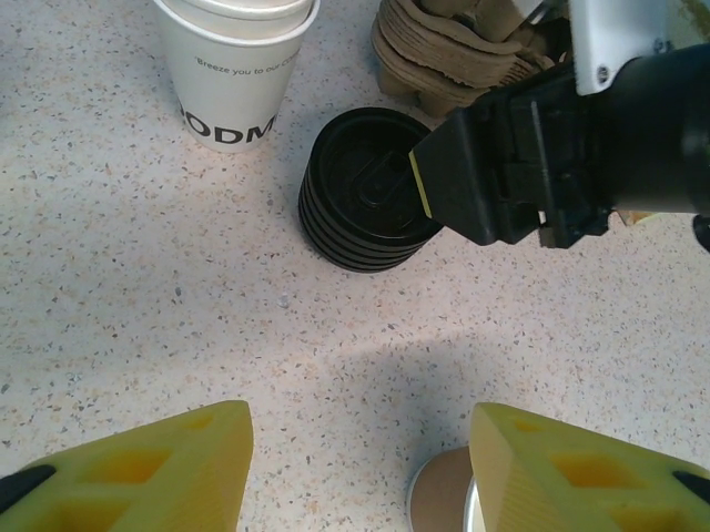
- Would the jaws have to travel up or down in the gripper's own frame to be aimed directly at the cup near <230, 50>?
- It's up in the gripper's frame.
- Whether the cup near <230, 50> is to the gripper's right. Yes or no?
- No.
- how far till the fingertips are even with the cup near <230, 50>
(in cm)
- 16.4 centimeters ahead.
